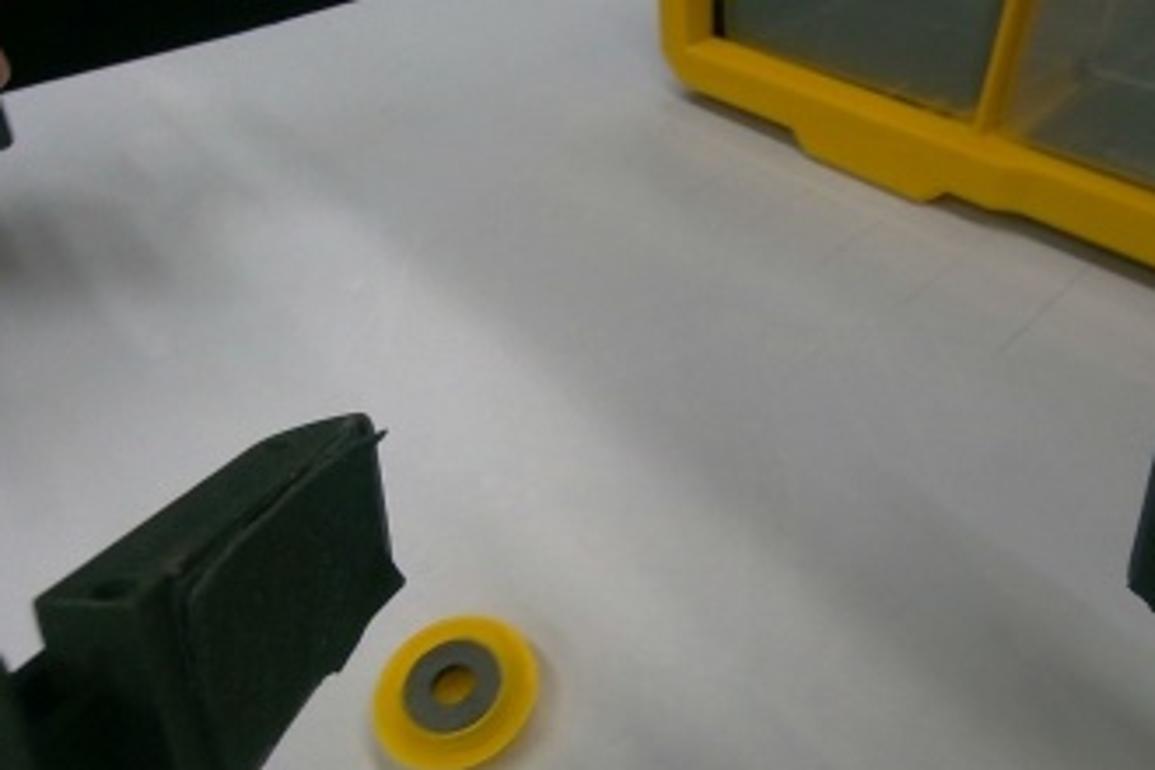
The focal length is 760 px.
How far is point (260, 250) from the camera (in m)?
0.246
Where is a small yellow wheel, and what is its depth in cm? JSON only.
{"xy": [456, 687], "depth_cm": 14.1}
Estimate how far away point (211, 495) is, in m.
0.070
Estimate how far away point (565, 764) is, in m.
0.134
